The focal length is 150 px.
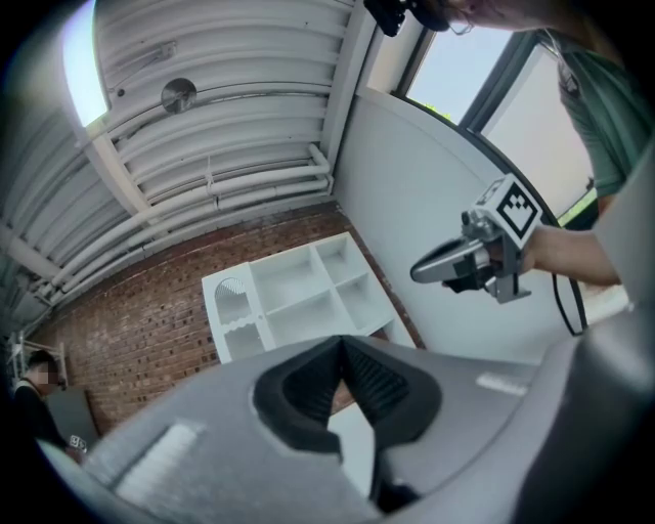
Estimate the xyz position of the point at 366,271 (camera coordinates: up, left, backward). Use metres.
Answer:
(-0.078, -0.225, -0.997)

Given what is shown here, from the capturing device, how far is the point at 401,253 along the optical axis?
115.8 cm

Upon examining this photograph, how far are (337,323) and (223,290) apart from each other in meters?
0.741

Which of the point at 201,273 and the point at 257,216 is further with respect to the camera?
the point at 257,216

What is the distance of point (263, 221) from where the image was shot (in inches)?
53.67

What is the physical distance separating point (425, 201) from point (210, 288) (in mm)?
1374

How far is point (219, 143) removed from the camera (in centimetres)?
89.9

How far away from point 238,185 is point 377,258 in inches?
51.37

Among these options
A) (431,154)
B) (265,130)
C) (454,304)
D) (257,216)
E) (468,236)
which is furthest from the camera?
(257,216)

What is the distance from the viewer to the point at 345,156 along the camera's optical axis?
51.53 inches

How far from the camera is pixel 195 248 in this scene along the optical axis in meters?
1.101

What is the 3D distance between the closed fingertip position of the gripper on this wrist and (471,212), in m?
0.273

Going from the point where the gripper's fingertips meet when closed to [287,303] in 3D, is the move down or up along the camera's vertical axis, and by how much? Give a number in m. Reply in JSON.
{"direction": "down", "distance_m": 0.246}

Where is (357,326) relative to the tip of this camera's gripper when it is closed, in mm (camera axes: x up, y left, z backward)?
(-418, -168, -915)

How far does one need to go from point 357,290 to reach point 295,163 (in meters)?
1.344

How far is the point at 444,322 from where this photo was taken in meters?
0.965

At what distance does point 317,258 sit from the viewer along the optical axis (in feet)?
3.173

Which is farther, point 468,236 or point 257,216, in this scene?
point 257,216

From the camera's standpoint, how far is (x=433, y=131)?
1.922 ft

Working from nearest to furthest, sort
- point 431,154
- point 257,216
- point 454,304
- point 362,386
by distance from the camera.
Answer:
point 362,386 → point 431,154 → point 454,304 → point 257,216

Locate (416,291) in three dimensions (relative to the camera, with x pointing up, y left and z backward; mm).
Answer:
(-252, -668, -1139)

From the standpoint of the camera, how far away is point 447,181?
2.246 feet

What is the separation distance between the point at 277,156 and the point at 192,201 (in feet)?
2.801

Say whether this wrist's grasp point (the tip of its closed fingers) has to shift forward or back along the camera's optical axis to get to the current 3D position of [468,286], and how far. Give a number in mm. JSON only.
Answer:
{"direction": "forward", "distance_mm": 114}

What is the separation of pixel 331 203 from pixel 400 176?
2.839 feet

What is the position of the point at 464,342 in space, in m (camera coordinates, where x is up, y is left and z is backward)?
(-0.600, -0.952, -0.839)

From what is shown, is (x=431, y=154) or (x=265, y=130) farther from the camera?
(x=265, y=130)
